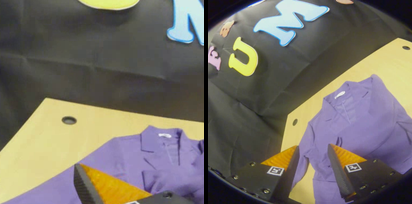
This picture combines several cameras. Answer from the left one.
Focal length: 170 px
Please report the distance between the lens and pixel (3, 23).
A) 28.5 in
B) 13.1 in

A

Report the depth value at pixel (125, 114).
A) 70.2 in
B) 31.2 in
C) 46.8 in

B

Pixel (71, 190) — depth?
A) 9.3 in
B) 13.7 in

B

